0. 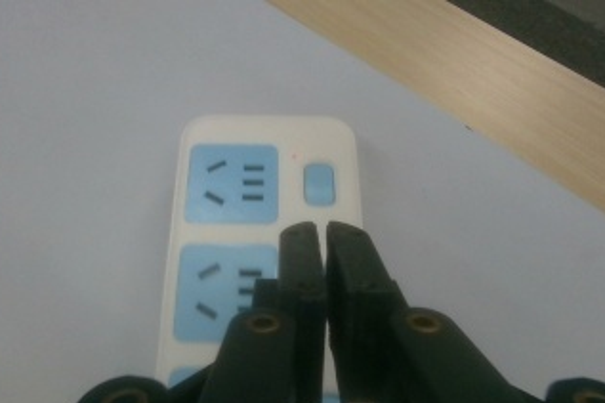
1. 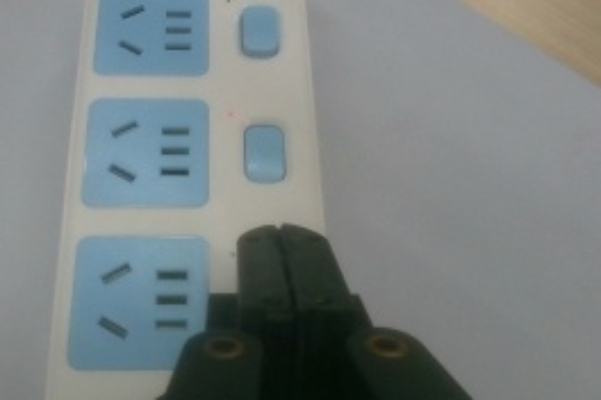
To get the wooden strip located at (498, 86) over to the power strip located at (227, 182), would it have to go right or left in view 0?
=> left
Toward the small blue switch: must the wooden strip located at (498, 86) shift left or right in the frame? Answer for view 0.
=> left
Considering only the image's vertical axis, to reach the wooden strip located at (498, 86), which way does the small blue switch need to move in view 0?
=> up
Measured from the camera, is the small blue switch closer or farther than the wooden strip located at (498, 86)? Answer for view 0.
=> closer
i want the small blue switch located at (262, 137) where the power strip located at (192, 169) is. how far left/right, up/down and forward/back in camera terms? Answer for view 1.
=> 2.0 centimeters to the left / 1.0 centimeters down / 0.5 centimeters back
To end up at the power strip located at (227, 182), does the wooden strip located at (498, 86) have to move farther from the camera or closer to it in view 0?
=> closer
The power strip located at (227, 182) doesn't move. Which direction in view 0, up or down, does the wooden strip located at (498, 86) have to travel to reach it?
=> down
